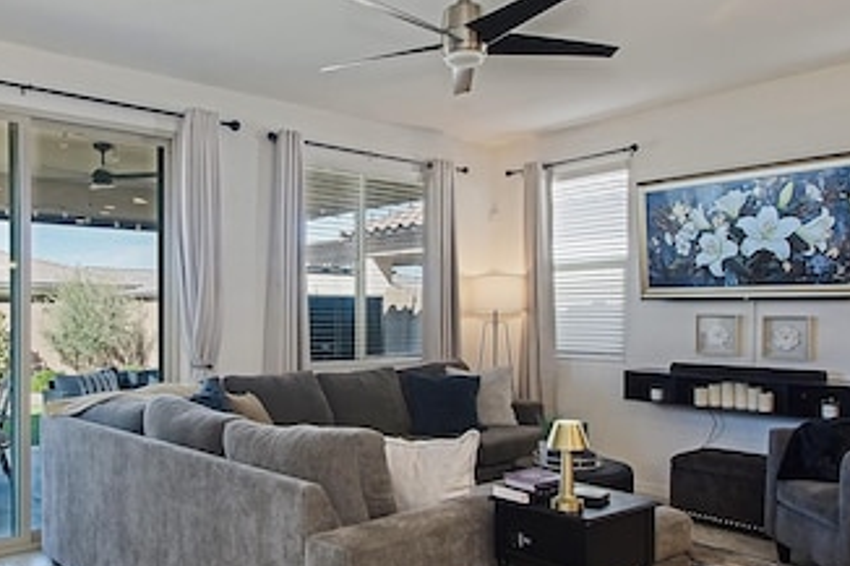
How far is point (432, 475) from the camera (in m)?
2.58
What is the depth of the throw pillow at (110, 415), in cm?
367.2
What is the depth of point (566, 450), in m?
2.22
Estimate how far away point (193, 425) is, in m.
3.07
